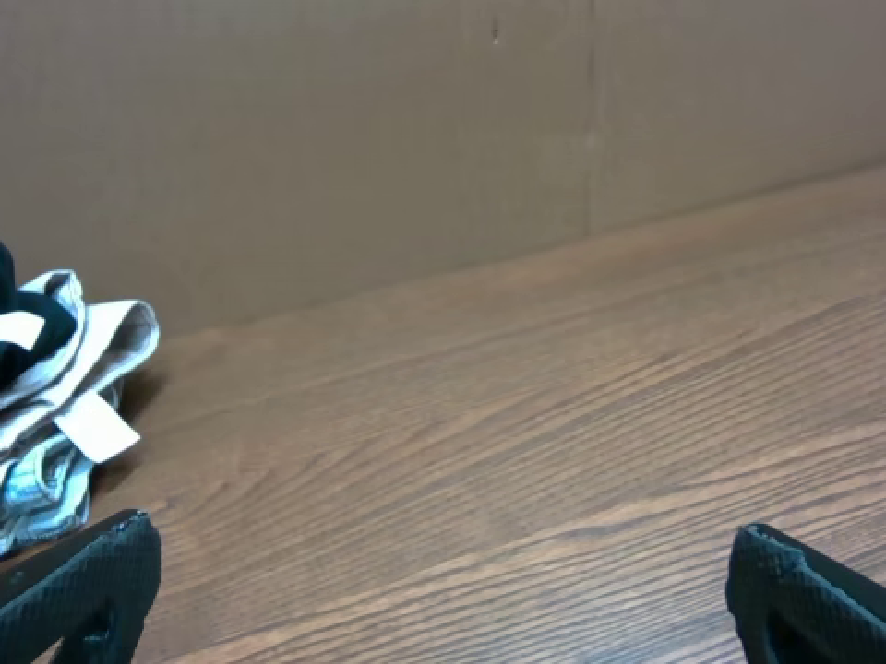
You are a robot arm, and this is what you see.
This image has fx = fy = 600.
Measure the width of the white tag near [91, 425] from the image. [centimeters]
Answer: 3.3
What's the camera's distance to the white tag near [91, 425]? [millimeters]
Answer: 395
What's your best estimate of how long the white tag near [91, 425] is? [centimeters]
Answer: 4.6
